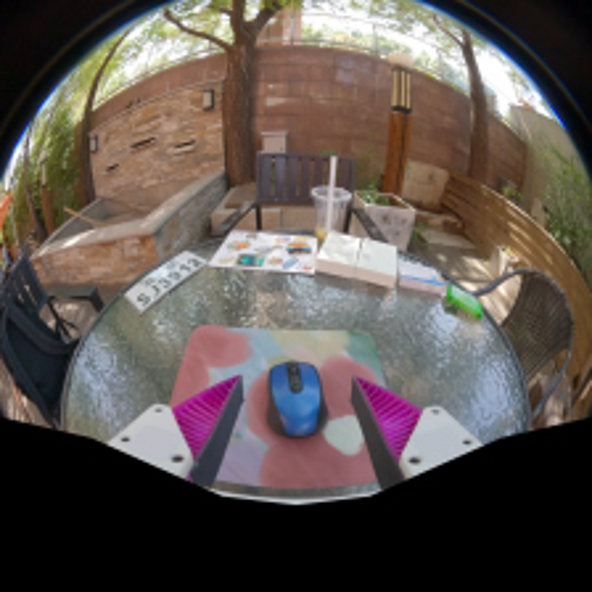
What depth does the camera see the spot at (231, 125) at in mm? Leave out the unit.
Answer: 2149
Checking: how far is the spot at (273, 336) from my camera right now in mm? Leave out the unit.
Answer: 308
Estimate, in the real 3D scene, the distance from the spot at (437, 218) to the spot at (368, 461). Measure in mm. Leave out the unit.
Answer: 3104
